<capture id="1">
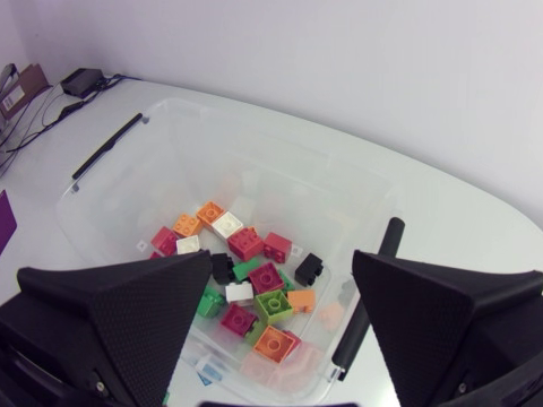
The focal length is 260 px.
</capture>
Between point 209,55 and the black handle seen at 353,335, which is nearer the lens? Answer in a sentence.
From the camera's viewpoint, the closer of the black handle seen at 353,335 and point 209,55 is the black handle seen at 353,335.
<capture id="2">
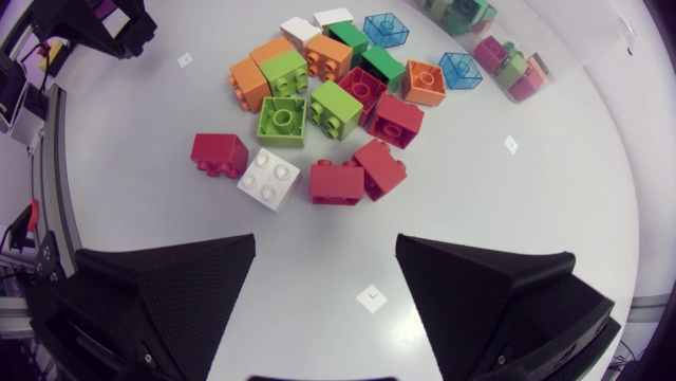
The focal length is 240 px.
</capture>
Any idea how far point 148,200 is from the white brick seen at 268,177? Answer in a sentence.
distance from point 148,200 to the white brick seen at 268,177 is roughly 11.7 centimetres
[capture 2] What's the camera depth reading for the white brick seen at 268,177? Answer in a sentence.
The white brick seen at 268,177 has a depth from the camera of 15.3 centimetres.
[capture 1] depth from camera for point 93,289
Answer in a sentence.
The estimated depth of point 93,289 from the camera is 4.6 centimetres.
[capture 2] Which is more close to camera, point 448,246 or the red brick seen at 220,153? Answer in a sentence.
From the camera's viewpoint, the closer of point 448,246 and the red brick seen at 220,153 is point 448,246.
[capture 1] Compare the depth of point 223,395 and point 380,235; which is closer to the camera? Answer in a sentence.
For point 223,395 versus point 380,235, closer to the camera is point 380,235.
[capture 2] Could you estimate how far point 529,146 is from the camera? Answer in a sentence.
The z-distance from the camera to point 529,146 is 18.9 centimetres.
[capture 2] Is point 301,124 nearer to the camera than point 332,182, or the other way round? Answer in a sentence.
Of point 332,182 and point 301,124, nearest the camera position is point 332,182.
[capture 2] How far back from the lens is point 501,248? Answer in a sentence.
The distance between the lens and point 501,248 is 16.2 centimetres.
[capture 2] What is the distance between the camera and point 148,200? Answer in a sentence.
The camera's distance to point 148,200 comes out to 16.3 centimetres.
